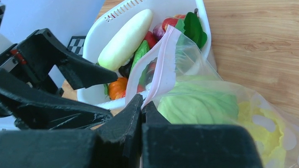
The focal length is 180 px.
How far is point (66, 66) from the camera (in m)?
0.255
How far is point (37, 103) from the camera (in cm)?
16.9
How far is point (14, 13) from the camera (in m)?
0.658
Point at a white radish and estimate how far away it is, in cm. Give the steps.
Pixel: (125, 40)
Edge pixels: (118, 31), (137, 48)
Apparent size = sqrt((137 - 118)^2 + (48 - 31)^2) = 25 px
Physical size ≈ 6.8 cm
Distance from the camera = focal length * physical size / apparent size = 180 * 6.8 / 25 = 49.0 cm
